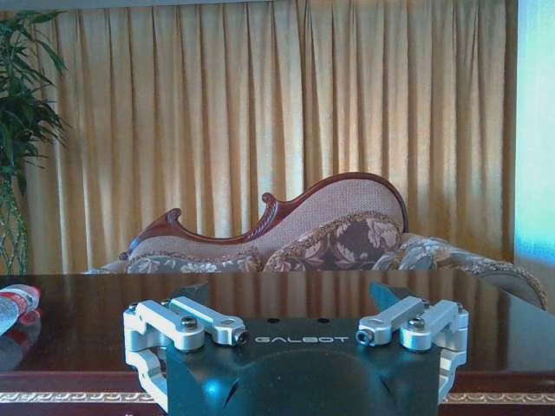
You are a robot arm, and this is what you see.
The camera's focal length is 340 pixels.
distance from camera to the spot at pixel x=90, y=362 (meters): 0.43
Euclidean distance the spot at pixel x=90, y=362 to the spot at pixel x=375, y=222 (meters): 1.49
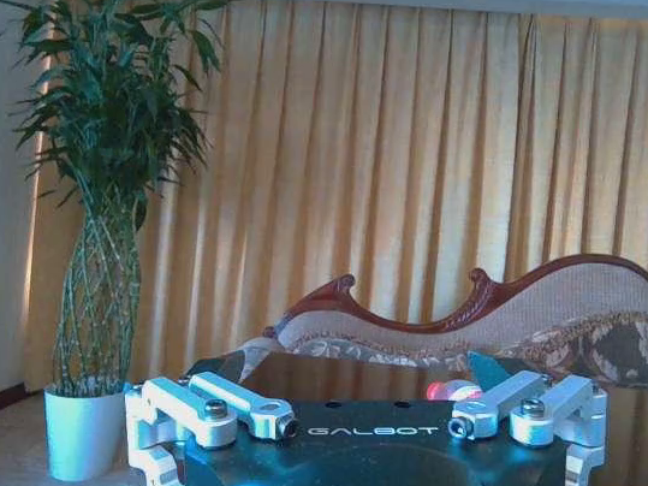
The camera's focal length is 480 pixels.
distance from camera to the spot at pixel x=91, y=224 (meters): 1.94
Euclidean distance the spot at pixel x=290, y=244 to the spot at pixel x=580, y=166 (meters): 1.62
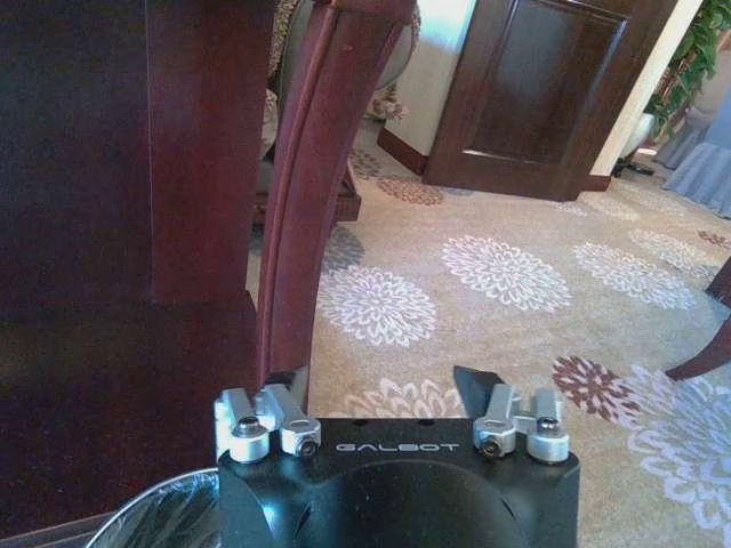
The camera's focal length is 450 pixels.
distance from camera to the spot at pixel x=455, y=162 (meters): 1.89
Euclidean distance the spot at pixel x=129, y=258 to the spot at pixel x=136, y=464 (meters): 0.35
